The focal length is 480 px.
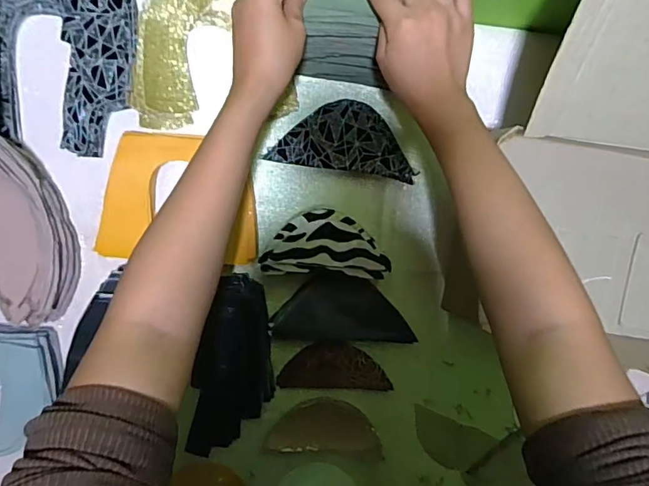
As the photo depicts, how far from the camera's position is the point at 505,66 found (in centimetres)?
53.3

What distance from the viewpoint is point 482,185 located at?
36.5 centimetres

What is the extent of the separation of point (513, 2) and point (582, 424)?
0.397m

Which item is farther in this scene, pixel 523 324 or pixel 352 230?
pixel 352 230

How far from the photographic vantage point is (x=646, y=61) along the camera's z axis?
0.380 meters

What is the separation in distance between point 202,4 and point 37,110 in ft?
0.691

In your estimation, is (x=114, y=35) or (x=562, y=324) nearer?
(x=562, y=324)

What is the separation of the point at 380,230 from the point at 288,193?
0.110 m

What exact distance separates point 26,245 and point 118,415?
0.267 m

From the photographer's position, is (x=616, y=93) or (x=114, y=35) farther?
(x=114, y=35)

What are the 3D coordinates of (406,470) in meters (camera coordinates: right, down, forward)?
(0.092, 0.257, 0.547)

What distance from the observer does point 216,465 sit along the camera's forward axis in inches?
20.57

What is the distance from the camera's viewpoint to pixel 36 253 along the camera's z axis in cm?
46.3

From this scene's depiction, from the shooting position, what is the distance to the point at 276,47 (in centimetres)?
38.0

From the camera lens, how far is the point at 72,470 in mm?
247

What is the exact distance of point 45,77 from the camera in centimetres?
51.9

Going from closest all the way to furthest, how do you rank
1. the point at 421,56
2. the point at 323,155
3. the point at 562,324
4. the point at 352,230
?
the point at 562,324, the point at 421,56, the point at 352,230, the point at 323,155

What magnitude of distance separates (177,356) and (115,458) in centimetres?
8.0

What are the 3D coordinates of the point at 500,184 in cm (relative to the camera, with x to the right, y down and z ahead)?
(13.1, -4.4, 36.1)

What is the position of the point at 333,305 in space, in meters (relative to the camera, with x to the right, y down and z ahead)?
(0.009, 0.064, 0.492)

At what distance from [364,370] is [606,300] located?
0.949 ft

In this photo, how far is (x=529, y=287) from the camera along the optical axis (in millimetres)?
331

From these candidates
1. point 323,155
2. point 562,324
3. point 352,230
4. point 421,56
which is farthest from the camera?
point 323,155
